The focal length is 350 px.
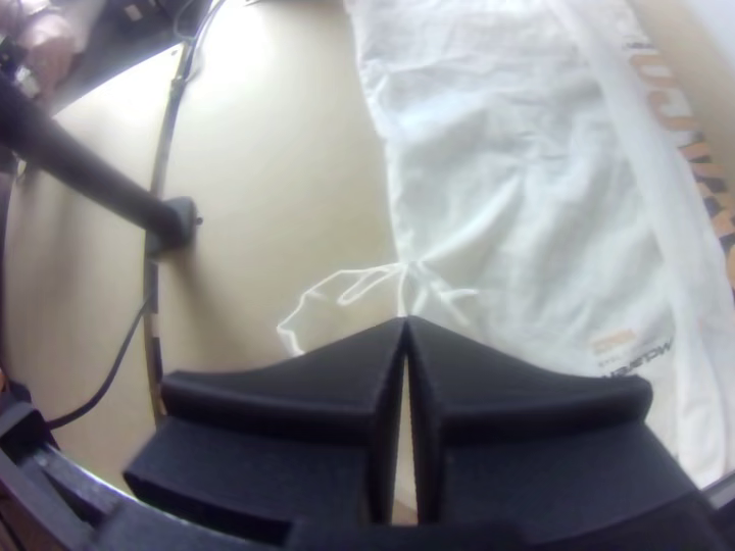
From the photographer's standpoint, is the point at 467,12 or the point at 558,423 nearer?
the point at 558,423

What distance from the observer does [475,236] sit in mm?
231

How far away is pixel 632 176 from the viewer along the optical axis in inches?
8.80

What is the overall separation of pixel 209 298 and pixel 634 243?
0.328 meters

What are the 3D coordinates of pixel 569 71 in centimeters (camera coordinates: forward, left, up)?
(24.8, -18.7, 18.9)

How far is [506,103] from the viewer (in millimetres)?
248

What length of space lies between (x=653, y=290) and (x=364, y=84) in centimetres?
29.1

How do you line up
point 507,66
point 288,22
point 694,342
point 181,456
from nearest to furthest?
point 181,456
point 694,342
point 507,66
point 288,22

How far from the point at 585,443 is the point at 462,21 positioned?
0.366 m

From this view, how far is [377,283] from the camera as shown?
22.9 cm

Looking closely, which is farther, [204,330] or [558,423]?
[204,330]

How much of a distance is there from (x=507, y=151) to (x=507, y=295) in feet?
0.364

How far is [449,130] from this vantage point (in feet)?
0.812

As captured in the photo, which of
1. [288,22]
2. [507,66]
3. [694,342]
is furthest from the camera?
[288,22]

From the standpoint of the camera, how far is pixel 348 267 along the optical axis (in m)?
0.238

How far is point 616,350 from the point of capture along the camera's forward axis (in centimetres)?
20.2

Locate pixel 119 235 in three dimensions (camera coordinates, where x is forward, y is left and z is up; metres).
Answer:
(0.271, 0.237, 0.029)

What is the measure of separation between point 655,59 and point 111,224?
24.30 inches

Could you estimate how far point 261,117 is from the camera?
0.899 feet

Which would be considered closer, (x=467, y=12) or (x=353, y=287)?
(x=353, y=287)

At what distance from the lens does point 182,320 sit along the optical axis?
0.809 ft

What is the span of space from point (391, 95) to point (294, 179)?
0.103 meters

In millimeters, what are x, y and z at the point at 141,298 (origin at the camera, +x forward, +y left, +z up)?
(255, 194, -25)
